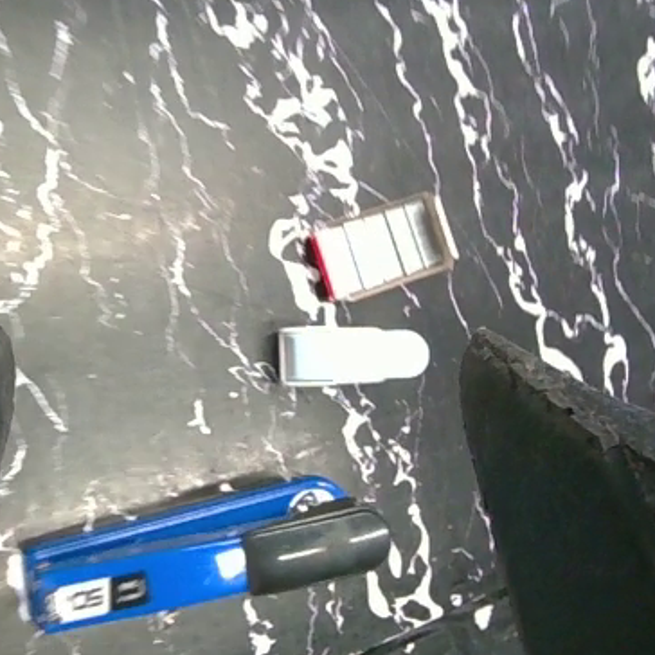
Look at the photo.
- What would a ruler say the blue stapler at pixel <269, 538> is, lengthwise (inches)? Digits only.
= 5.6
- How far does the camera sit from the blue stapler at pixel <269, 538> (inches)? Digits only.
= 12.3
